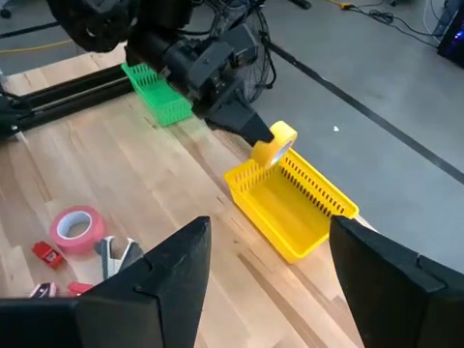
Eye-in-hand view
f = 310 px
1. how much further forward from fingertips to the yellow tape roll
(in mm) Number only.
280
